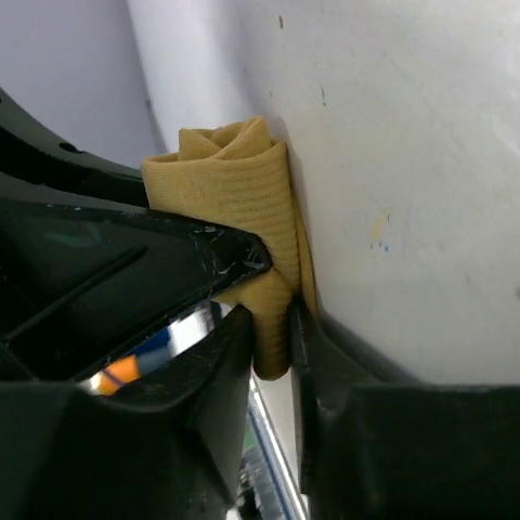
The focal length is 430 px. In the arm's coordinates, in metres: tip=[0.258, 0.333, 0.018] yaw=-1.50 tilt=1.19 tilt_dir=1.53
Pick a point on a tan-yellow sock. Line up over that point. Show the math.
Tan-yellow sock: at (225, 178)
Going straight down, the gripper lands at: (273, 310)
Gap right in the image ≈ -0.006 m
Gap up in the image ≈ 0.054 m
Image right, in the arm's axes = (cos(yaw), sin(yaw)) = (cos(-1.50), sin(-1.50)) = (0.071, -0.997)
Image up, in the arm's axes = (-sin(yaw), cos(yaw)) = (0.997, 0.071)
Move = gap right · image right + gap up · image up = -0.006 · (0.071, -0.997) + 0.054 · (0.997, 0.071) = (0.053, 0.010) m
New position = tip + move = (0.258, 0.333) + (0.053, 0.010) = (0.311, 0.343) m
Distance to move = √(0.053² + 0.010²) = 0.054 m
Lined up before the move (within 0.02 m)? 0.054 ≥ 0.02, so no
